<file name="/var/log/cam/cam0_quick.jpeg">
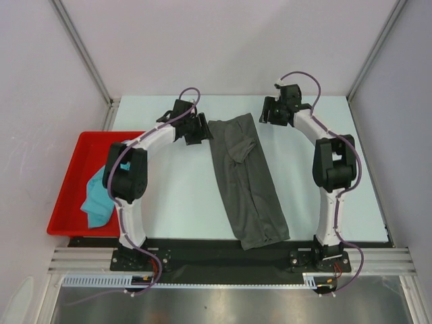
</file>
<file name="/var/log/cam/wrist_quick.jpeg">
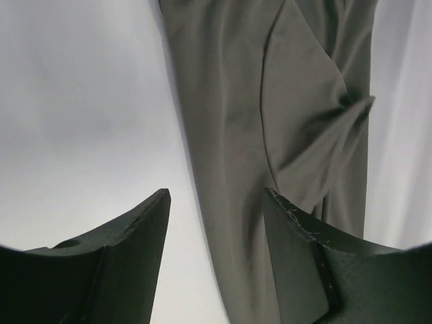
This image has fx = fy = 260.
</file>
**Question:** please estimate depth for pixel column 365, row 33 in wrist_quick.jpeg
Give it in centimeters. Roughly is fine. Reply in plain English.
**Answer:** The camera sees pixel column 365, row 33 in wrist_quick.jpeg at a depth of 26 centimetres.

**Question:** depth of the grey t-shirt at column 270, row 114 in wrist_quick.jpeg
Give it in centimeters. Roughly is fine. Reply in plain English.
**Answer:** The z-distance from the camera to the grey t-shirt at column 270, row 114 in wrist_quick.jpeg is 23 centimetres.

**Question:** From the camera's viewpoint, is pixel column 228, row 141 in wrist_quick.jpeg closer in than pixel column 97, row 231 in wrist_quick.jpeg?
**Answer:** No

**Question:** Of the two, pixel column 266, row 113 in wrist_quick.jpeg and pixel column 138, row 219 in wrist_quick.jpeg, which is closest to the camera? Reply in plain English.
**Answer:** Of pixel column 266, row 113 in wrist_quick.jpeg and pixel column 138, row 219 in wrist_quick.jpeg, the shallower in depth is pixel column 138, row 219 in wrist_quick.jpeg.

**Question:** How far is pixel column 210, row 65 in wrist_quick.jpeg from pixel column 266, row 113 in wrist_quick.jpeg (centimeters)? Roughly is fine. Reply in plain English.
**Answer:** Measured point to point, pixel column 210, row 65 in wrist_quick.jpeg and pixel column 266, row 113 in wrist_quick.jpeg are 7 centimetres apart.

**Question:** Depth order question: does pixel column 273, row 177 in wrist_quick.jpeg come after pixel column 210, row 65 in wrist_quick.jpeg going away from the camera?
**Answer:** Yes

